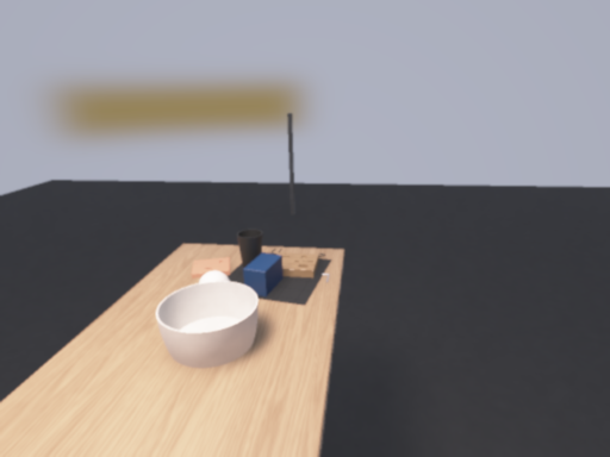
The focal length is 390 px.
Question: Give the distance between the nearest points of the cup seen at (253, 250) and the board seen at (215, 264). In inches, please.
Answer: 1.4

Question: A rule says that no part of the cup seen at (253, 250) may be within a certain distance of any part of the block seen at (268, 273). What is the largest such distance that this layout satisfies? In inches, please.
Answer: 0.4

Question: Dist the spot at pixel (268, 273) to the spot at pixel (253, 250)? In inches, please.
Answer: 4.2

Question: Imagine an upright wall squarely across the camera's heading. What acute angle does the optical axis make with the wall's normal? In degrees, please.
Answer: 20

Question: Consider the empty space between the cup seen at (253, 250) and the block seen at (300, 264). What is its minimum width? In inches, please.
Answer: 0.9

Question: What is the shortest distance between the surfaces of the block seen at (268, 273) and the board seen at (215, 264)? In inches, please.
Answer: 3.5

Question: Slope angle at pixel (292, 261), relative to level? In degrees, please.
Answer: 0

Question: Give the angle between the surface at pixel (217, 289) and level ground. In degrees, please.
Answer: 87

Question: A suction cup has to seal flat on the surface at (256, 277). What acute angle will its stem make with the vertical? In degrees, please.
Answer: 89

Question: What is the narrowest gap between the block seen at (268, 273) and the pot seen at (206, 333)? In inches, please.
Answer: 3.8

